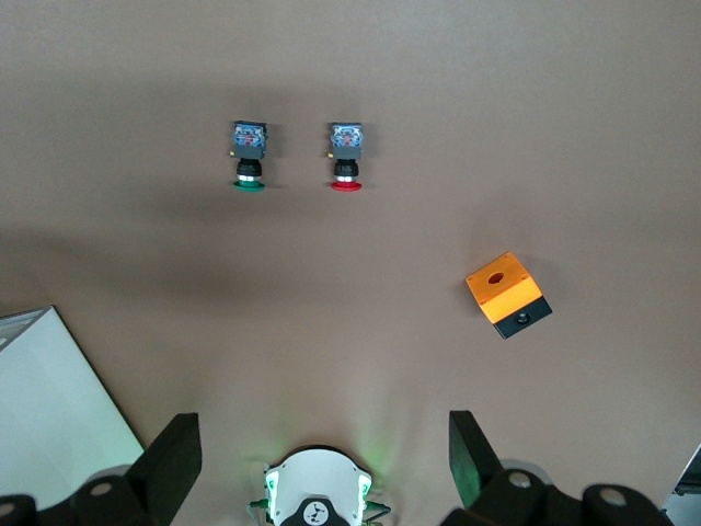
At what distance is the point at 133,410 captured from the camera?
0.69 m

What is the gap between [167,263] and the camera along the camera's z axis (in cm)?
57.8

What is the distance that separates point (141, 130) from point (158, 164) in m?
0.04

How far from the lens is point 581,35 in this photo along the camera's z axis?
1.511 ft

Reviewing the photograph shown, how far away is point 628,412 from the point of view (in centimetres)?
71.2

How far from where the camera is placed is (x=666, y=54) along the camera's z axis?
469mm

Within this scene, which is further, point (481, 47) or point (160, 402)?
point (160, 402)

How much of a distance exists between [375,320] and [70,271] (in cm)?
43.1

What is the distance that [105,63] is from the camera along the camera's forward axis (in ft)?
1.53

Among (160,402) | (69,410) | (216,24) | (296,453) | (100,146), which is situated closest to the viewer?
(216,24)

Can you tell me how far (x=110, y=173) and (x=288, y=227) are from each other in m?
0.23

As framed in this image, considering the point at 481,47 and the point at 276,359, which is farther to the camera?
the point at 276,359

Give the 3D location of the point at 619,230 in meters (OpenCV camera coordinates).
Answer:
(0.357, -0.046, 0.564)

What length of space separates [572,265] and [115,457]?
739mm

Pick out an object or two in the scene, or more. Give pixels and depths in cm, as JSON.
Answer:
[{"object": "orange box", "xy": [507, 292], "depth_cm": 52.1}, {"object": "red-capped button", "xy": [345, 152], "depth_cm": 48.9}]

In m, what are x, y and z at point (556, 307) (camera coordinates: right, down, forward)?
(0.298, 0.062, 0.616)

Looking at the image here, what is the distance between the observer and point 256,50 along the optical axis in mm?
464

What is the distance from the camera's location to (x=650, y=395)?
0.69 meters
